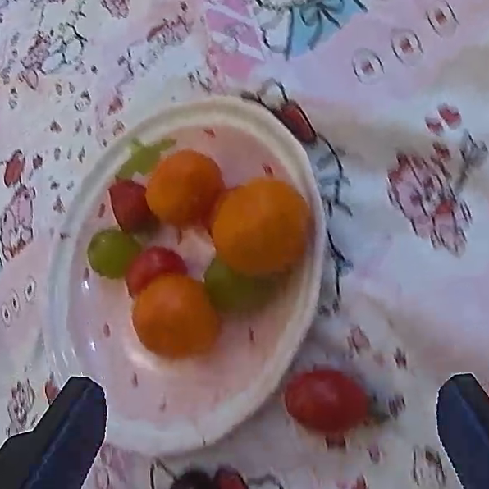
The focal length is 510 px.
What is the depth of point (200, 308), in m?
0.241
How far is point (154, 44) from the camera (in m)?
0.346
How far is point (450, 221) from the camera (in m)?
0.204
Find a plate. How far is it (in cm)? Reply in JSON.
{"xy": [166, 404], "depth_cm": 26.0}
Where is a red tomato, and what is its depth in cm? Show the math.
Location: (325, 400)
Endpoints: (284, 400), (369, 400)
Apparent size = 369 - 284 = 85 px
Actual size: about 3.5 cm
Distance from the camera = focal length * actual size / apparent size = 510 * 3.5 / 85 = 21.0 cm
